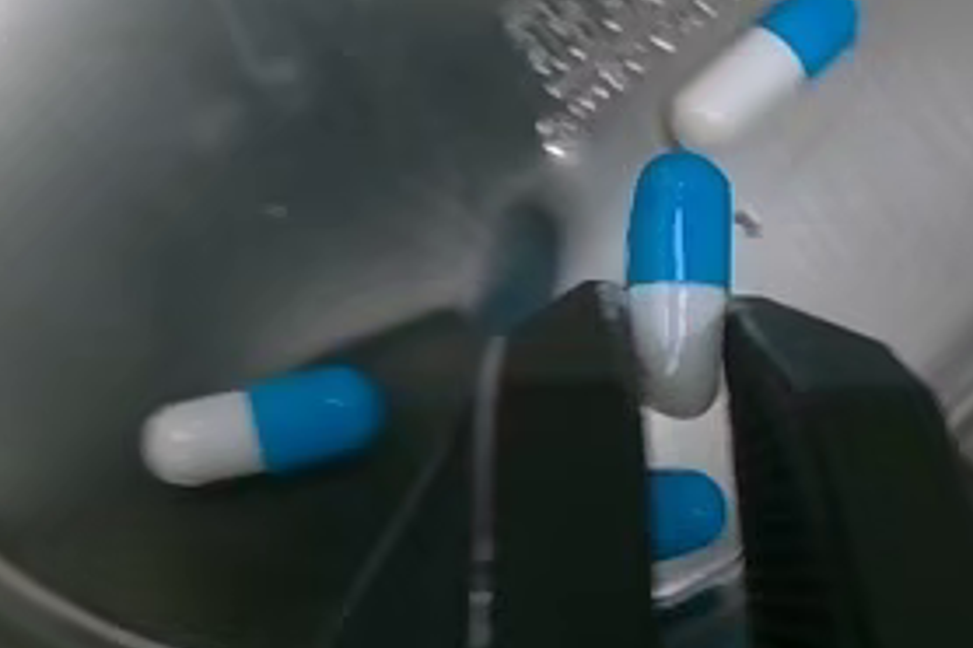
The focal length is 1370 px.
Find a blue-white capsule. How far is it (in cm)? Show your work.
Location: (299, 418)
Edges: (144, 460), (378, 400)
Apparent size = sqrt((378 - 144)^2 + (460 - 400)^2) = 242 px
Real size: about 2.0 cm
Depth = focal length * real size / apparent size = 1370 * 2.0 / 242 = 11.3 cm
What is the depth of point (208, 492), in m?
0.115
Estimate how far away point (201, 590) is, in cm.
11.3
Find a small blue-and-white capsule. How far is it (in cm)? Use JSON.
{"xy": [680, 215], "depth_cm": 11.0}
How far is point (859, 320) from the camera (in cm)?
13.5
